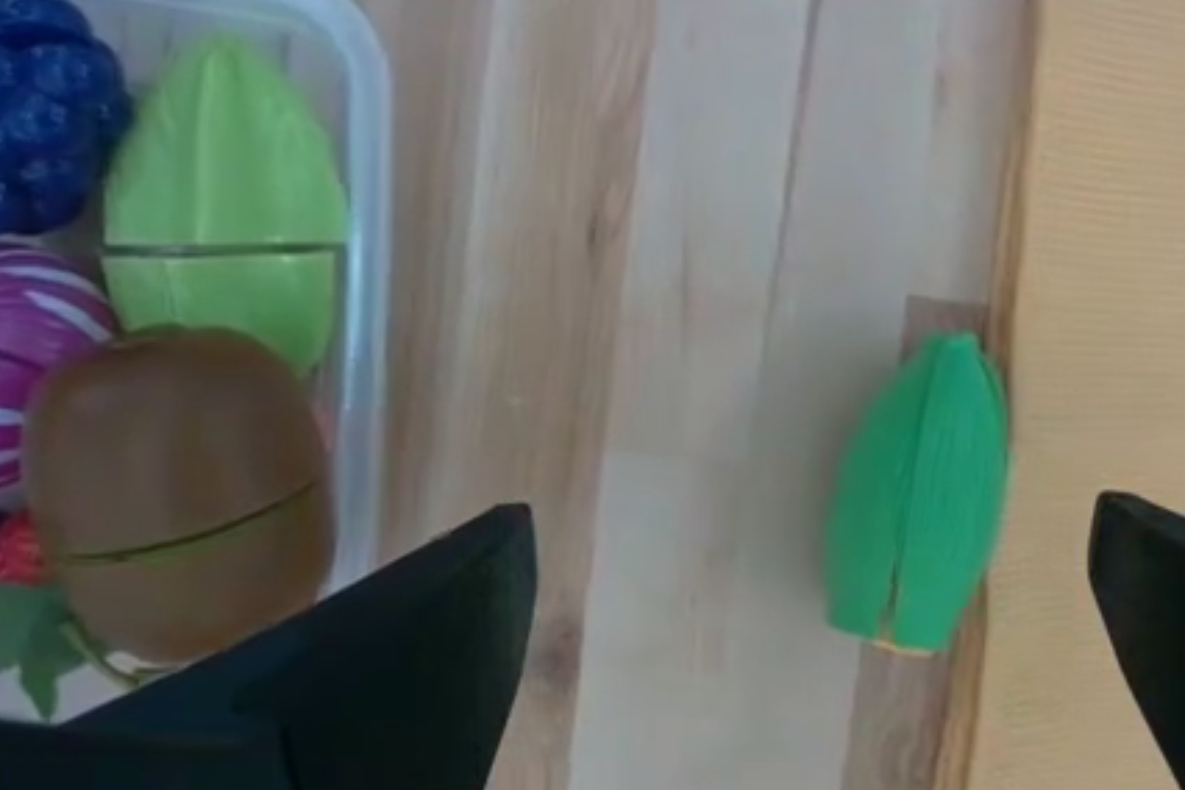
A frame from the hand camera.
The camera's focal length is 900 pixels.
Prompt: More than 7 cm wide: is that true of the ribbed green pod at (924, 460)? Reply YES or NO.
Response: NO

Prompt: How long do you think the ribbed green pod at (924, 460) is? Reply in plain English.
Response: 8.7 cm or so.

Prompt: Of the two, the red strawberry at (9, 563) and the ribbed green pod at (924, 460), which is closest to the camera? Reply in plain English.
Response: The red strawberry is in front.

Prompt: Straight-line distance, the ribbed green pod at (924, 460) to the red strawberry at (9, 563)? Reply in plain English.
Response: About 20.5 cm apart.

